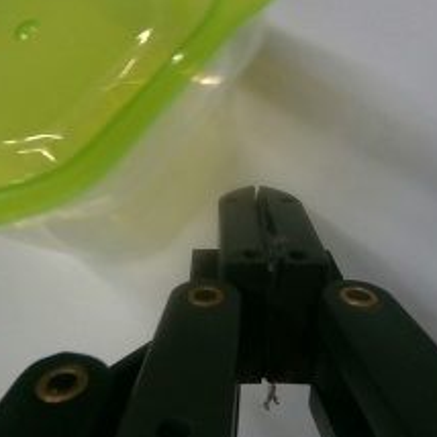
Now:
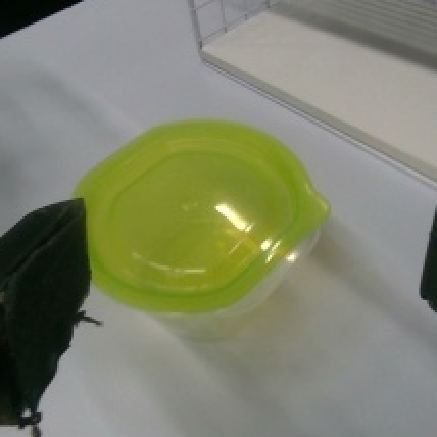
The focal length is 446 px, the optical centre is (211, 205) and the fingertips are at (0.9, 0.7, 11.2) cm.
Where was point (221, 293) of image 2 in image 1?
[83, 159]
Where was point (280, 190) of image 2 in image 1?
out of view
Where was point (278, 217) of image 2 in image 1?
[186, 13]
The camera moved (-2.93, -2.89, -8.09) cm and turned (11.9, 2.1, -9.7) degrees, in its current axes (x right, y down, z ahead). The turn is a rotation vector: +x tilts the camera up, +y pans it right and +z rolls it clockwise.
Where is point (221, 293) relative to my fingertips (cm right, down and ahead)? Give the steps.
In image 1: (83, 159)
Lens distortion: small
With the camera's turn undone = (83, 159) rotated by (-11.9, -2.1, 9.7) degrees = (68, 229)
Parallax in x = 68 - 221 = -153 px
Pixels from centre = 68 - 211 = -143 px
Depth = (focal length · move right - pixels from centre · move ahead) / parallax = (446 · (-2.93) - (-143) · (-8.09)) / (-153) = (-1306.78 - 1156.87) / (-153) = -2463.65 / (-153) = 16.1 cm
Right of the camera = (x - centre x) · depth / focal length = (221 - 211) · 16.1 / 446 = 0.4 cm
Down from the camera = (y - centre y) · depth / focal length = (293 - 205) · 16.1 / 446 = 3.2 cm
Offset = (right, down, depth) - fingertips = (0.4, 3.2, 16.1) - (0.9, 0.7, 11.2) = (-0.5, 2.5, 4.9) cm
Is that point where the fingertips would close? no
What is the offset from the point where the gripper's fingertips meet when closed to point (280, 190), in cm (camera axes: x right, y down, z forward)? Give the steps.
In image 1: out of view, so can't triangulate
Estimated depth ≈ 19.1 cm
Right of the camera = (x - centre x) · depth / focal length = (280 - 211) · 19.1 / 446 = 3.0 cm
Down from the camera = (y - centre y) · depth / focal length = (190 - 205) · 19.1 / 446 = -0.6 cm
Offset = (right, down, depth) - fingertips = (3.0, -0.6, 19.1) - (0.9, 0.7, 11.2) = (2.1, -1.3, 7.9) cm
Is that point where the fingertips would close? no
